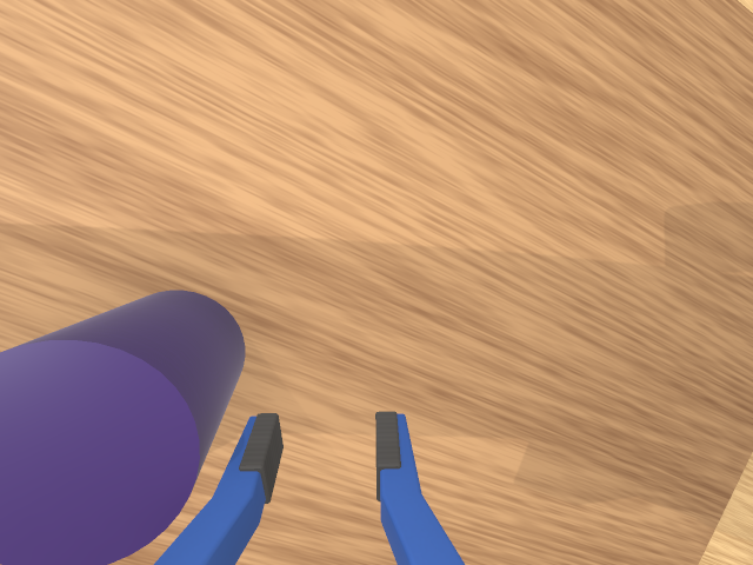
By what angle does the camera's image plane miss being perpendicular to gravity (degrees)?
Approx. 13°.
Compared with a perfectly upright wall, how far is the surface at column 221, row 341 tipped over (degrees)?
Approx. 0°.
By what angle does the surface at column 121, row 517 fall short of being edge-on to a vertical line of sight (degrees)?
Approx. 90°.
